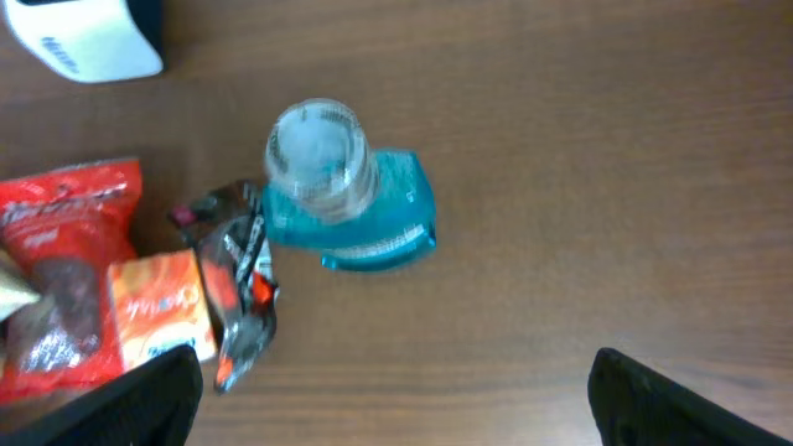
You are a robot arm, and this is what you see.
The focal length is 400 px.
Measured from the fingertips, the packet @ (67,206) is 12.1 inches away.
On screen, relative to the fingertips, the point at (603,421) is lower.
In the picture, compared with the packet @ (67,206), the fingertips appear lower.
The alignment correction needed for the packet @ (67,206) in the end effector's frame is 9.3 inches left and 1.5 inches down.
